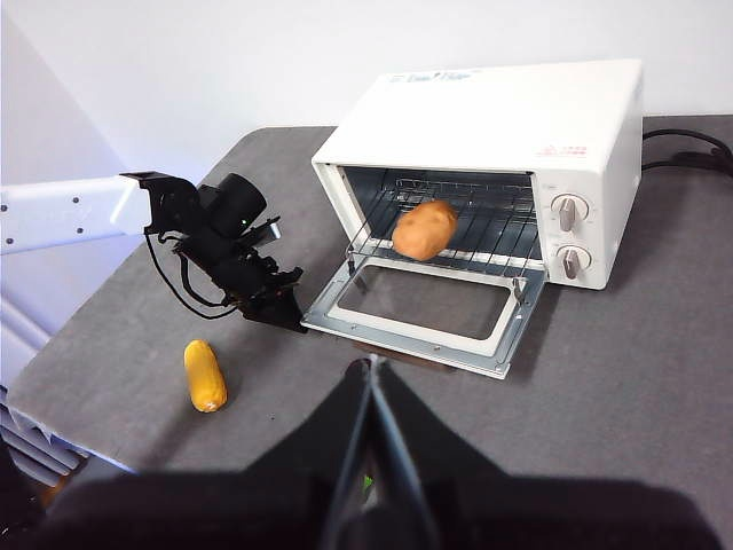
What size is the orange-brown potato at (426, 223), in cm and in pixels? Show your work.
Physical size ≈ 7.9 cm
Endpoints: (410, 257), (439, 200)
Apparent size = √((439 − 410)² + (257 − 200)²) = 64 px
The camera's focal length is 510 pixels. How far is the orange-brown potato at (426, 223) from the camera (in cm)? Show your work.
Depth = focal length × physical size ÷ apparent size = 510 × 7.9 ÷ 64 = 63.0 cm
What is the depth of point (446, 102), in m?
0.671
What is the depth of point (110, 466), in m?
0.701
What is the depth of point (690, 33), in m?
0.745
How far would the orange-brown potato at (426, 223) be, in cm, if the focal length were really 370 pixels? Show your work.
Depth = focal length × physical size ÷ apparent size = 370 × 7.9 ÷ 64 = 45.7 cm
